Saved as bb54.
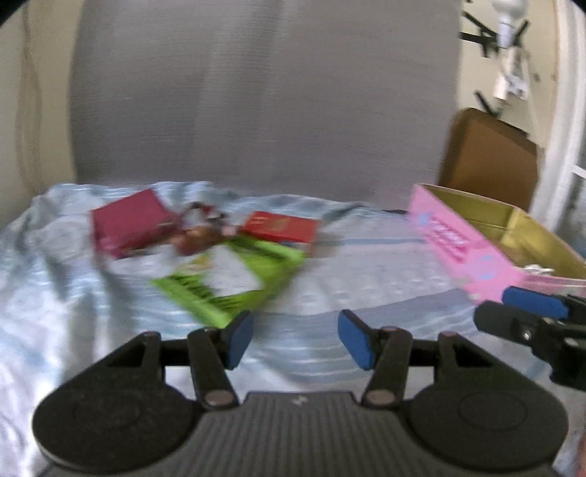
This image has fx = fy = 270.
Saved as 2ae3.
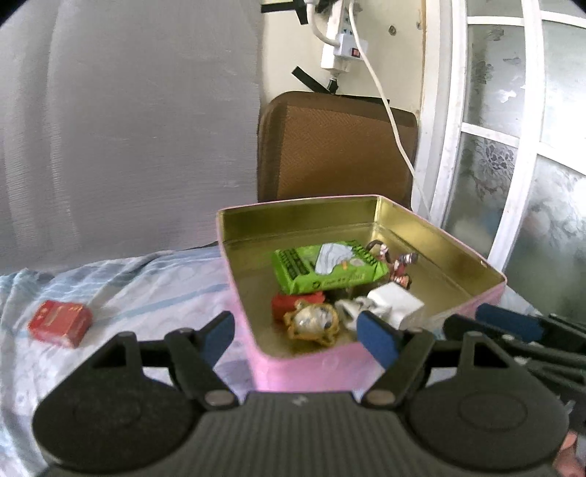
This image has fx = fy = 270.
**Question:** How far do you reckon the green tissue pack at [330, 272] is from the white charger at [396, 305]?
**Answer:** 8.1 cm

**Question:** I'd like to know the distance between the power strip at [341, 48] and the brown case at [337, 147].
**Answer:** 18.2 cm

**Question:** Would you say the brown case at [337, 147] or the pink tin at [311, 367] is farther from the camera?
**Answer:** the brown case

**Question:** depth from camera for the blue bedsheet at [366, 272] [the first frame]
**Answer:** 30.4 cm

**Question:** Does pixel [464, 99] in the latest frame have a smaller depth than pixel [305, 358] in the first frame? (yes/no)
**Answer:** no

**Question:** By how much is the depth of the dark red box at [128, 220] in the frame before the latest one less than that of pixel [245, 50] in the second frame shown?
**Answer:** 6.8 cm

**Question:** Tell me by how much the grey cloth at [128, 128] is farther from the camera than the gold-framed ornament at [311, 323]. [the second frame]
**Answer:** 6.7 cm

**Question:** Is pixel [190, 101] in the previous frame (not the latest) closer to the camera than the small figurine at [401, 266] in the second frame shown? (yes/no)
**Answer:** no

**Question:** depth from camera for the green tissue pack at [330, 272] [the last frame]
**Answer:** 29.6 cm

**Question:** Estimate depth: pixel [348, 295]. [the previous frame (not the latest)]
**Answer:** 26.5 cm

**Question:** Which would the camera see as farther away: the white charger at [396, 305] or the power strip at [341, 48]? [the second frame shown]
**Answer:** the power strip

